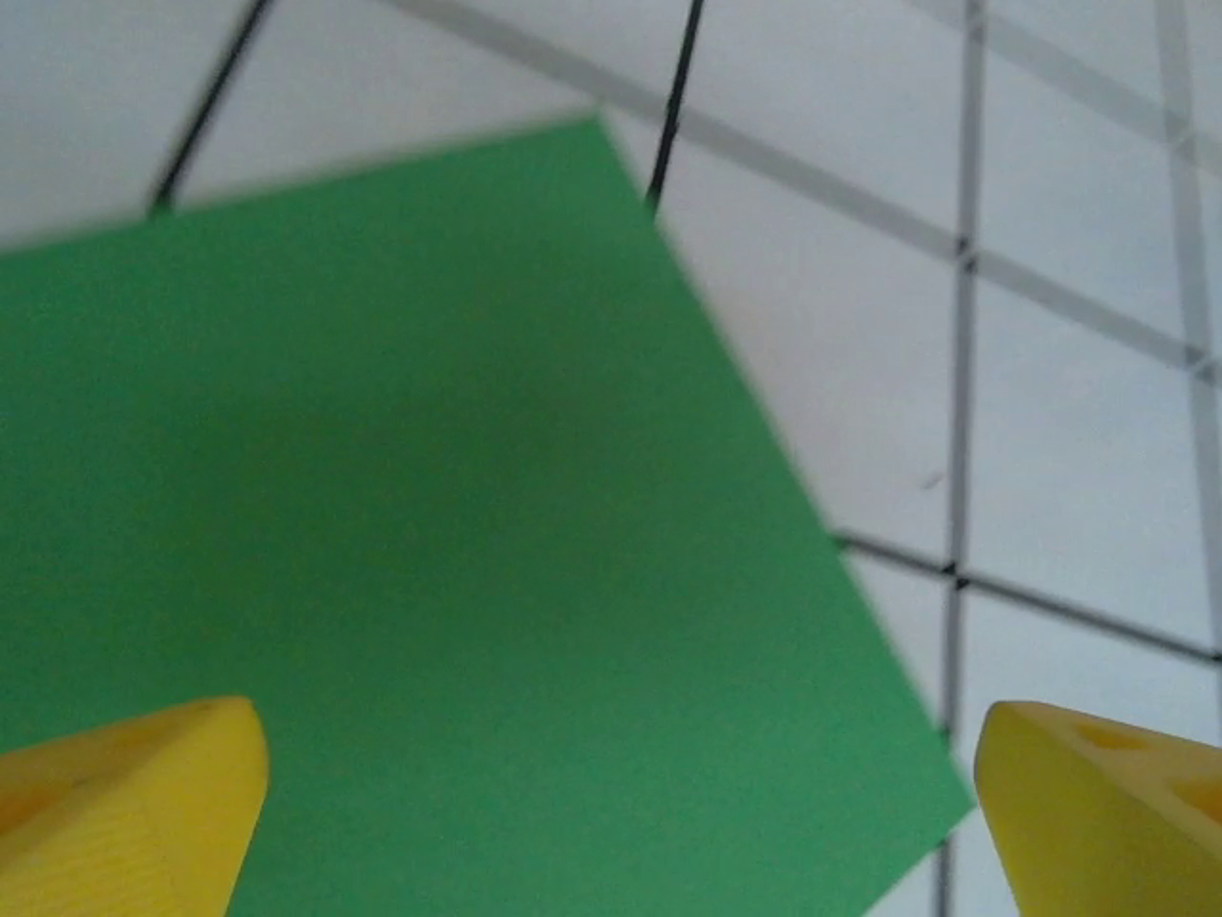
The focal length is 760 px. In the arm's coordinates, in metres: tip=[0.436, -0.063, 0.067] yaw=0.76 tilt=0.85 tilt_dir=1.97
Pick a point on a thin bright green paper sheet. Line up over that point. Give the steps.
Thin bright green paper sheet: pixel (396, 453)
Where the gripper would land: (507, 730)
Error right in the image ~ -0.025 m
Error up in the image ~ 0.052 m
Image right, in the arm's axes = (cos(yaw), sin(yaw)) = (cos(0.76), sin(0.76)) = (0.725, 0.689)
Image up, in the arm's axes = (-sin(yaw), cos(yaw)) = (-0.689, 0.725)
Move = error right * image right + error up * image up = -0.025 * (0.725, 0.689) + 0.052 * (-0.689, 0.725) = (-0.054, 0.020) m
Target = tip + move = (0.436, -0.063) + (-0.054, 0.020) = (0.382, -0.043) m
Length of the move = sqrt((-0.054)**2 + 0.020**2) = 0.058 m
Lined up to begin with (within 0.02 m)? 0.058 >= 0.02, so no
